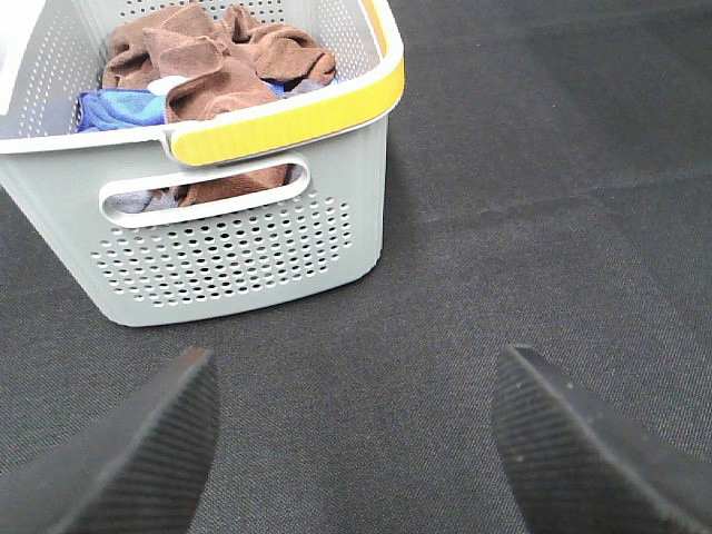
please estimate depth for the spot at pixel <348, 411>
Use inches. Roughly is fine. 15 inches from the camera.
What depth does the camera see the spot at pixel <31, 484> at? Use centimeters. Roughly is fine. Approximately 7 centimeters.
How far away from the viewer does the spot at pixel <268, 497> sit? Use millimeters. Estimated at 346 millimeters.
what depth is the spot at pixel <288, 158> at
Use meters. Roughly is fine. 0.32 meters, roughly.
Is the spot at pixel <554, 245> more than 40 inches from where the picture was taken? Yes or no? No.
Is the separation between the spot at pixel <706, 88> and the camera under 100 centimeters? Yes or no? Yes.
